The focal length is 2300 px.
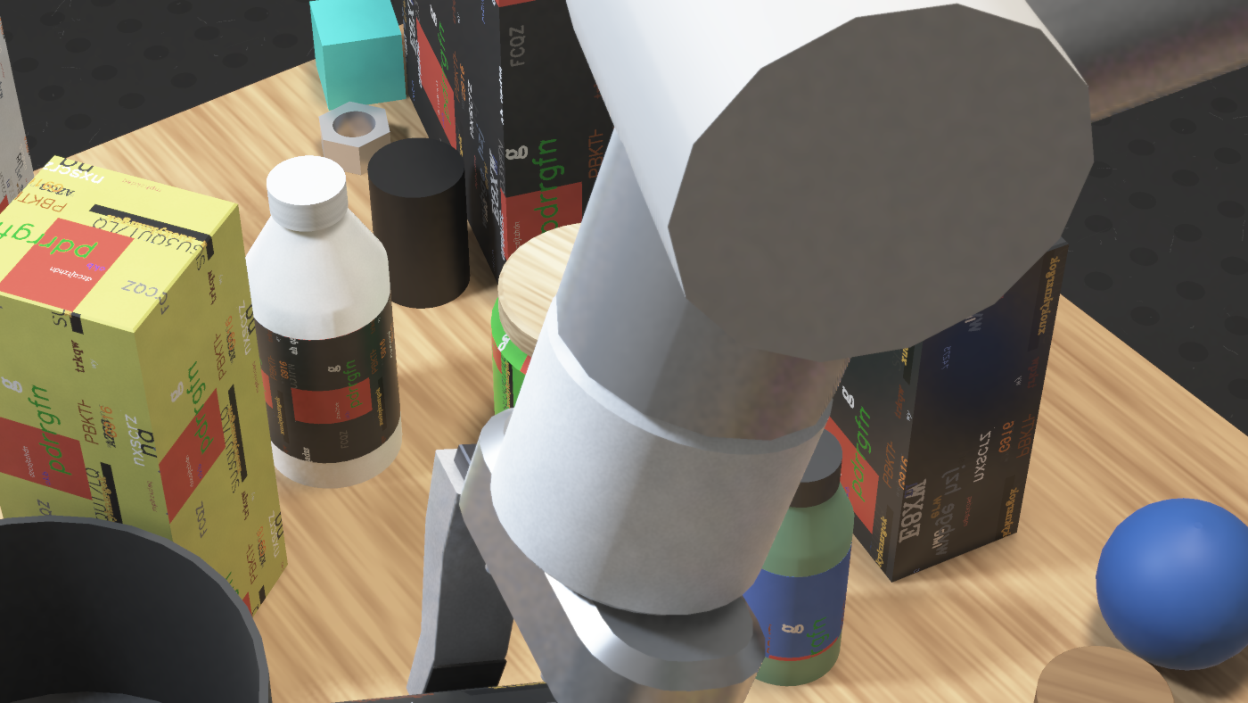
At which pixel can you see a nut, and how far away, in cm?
(354, 135), 112.0 cm

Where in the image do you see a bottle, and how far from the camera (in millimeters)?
(324, 331), 891 millimeters

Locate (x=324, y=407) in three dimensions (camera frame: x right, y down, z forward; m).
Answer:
(-0.120, 0.022, 0.918)

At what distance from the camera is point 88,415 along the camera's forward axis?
781 mm

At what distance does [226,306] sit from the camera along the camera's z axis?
2.638ft

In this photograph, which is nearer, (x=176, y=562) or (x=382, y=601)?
(x=176, y=562)

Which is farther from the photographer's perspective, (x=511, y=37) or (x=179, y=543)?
(x=511, y=37)

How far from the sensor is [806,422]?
0.461m

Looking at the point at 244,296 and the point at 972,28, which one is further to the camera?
the point at 244,296

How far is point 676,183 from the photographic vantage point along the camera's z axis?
0.394m

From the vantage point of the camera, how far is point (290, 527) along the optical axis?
3.063 feet

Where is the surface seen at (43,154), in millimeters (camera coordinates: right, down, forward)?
(-554, -188, 2196)

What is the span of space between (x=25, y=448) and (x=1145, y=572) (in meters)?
0.407

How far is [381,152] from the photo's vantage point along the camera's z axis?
1.011 metres

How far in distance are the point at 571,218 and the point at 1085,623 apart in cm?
28.2

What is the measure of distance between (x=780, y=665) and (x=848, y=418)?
0.102m

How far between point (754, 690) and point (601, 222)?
458 mm

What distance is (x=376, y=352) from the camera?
91.4cm

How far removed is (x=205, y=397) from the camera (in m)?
0.806
